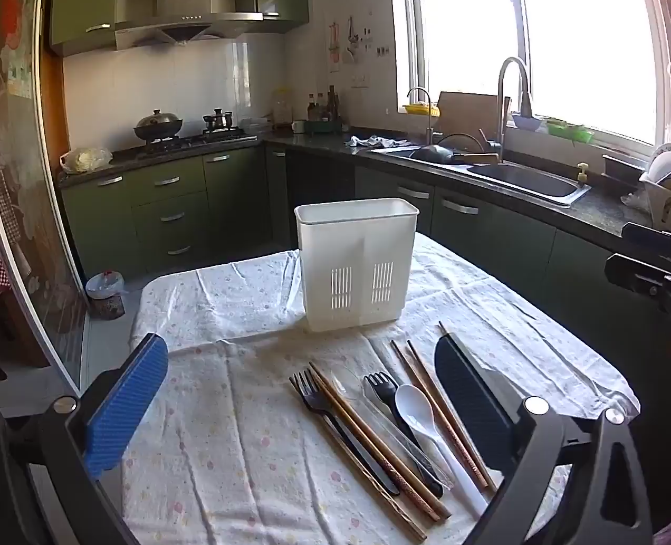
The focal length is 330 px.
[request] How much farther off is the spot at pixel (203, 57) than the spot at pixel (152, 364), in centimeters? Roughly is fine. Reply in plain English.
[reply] Measured from the camera, the spot at pixel (203, 57) sits behind the spot at pixel (152, 364) by 174 centimetres.
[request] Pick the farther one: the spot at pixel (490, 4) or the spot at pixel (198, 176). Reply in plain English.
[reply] Of the spot at pixel (490, 4) and the spot at pixel (198, 176), the one farther from the camera is the spot at pixel (198, 176).
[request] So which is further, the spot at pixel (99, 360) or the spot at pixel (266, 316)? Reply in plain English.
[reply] Comparing the spot at pixel (99, 360) with the spot at pixel (266, 316), the object at greater depth is the spot at pixel (99, 360).
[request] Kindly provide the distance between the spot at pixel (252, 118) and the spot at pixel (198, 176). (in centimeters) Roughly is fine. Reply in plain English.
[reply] The Euclidean distance from the spot at pixel (252, 118) to the spot at pixel (198, 176) measures 86 centimetres.
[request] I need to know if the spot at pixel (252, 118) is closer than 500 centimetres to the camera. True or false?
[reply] True.
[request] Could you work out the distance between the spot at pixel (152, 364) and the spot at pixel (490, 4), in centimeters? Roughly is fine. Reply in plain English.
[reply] The distance separating the spot at pixel (152, 364) and the spot at pixel (490, 4) is roughly 176 centimetres.
